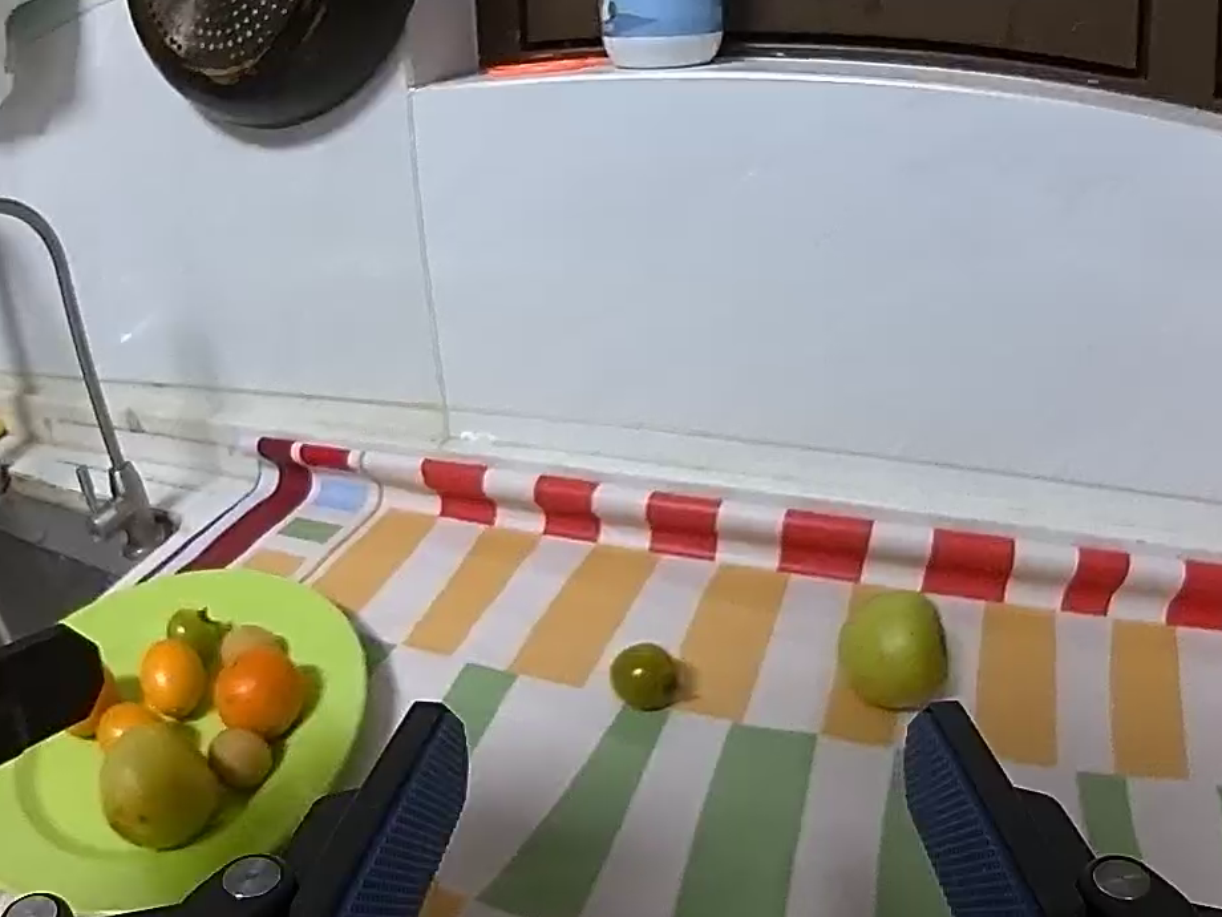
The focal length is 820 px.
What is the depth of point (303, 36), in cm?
33.0
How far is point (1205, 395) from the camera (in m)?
0.337
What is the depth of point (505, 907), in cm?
25.6
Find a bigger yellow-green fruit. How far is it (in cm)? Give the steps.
Position in the image: (890, 647)
Edges: (892, 590), (892, 709)
Size in the image = 709 − 590 = 119 px
Real size ≈ 4.9 cm
Depth = focal length × real size / size in the image = 820 × 4.9 / 119 = 33.8 cm
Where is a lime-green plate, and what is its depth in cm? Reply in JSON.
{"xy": [35, 828], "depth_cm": 24.2}
